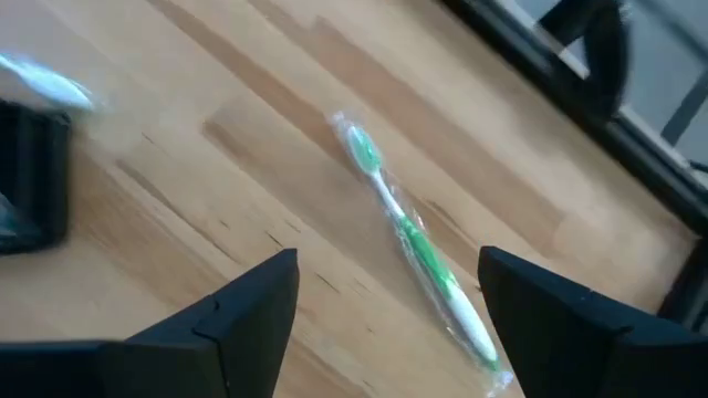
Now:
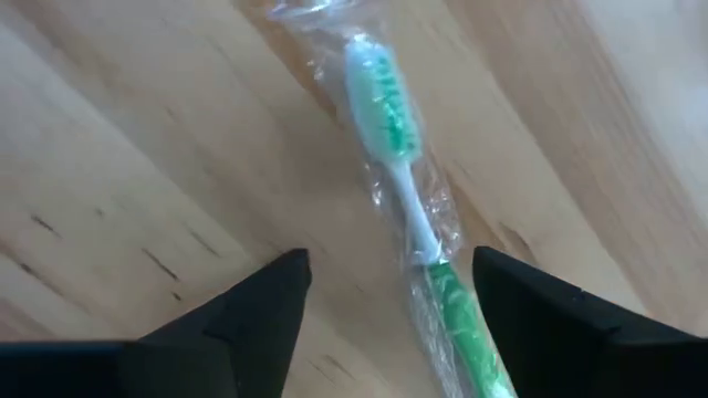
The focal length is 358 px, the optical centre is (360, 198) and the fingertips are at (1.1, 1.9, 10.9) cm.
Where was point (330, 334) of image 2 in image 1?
[352, 264]
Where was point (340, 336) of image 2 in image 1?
[358, 264]
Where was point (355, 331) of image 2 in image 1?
[364, 261]
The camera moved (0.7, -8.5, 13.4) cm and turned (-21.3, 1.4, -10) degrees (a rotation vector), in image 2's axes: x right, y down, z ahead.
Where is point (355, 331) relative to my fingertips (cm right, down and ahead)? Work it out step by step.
In image 1: (364, 261)
Lens distortion: small
Corrected for the turn = (364, 261) rotated by (21.3, -1.4, 10) degrees = (356, 126)
Shift in y = 126 − 331 = -205 px
Pixels from centre = 126 − 198 = -72 px
Depth = (focal length × move down − pixels from centre × move ahead) ÷ shift = (358 × (-8.5) − (-72) × 13.4) ÷ (-205) = (-3043 − (-964.8)) ÷ (-205) = -2078.2 ÷ (-205) = 10.1 cm
Right of the camera = (x − centre x) × depth ÷ focal length = (355 − 360) × 10.1 ÷ 358 = -0.1 cm
Down from the camera = (y − centre y) × depth ÷ focal length = (331 − 198) × 10.1 ÷ 358 = 3.8 cm
From the fingertips = (right, down, depth) − fingertips = (-0.1, 3.8, 10.1) − (1.1, 1.9, 10.9) = (-1.2, 1.9, -0.8) cm
Between the fingers? maybe
